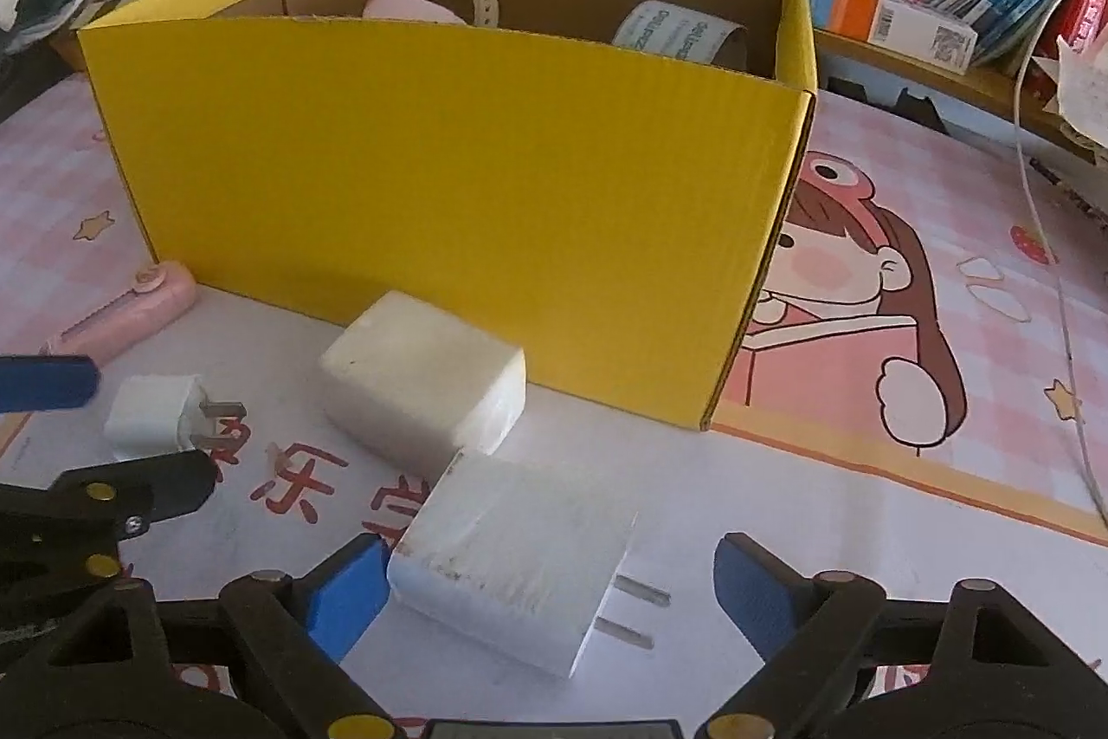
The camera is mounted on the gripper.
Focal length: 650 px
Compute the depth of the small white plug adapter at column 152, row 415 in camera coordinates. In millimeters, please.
The depth is 167 millimeters.
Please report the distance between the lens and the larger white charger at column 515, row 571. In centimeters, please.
That's 14.4 centimeters.
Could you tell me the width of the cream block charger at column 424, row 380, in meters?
0.058 meters
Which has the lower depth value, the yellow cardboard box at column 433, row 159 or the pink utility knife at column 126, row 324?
the yellow cardboard box
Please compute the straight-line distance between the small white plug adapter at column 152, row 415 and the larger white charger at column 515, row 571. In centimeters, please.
~11.8 centimeters
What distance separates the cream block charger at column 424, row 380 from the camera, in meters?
Close to 0.177 meters.
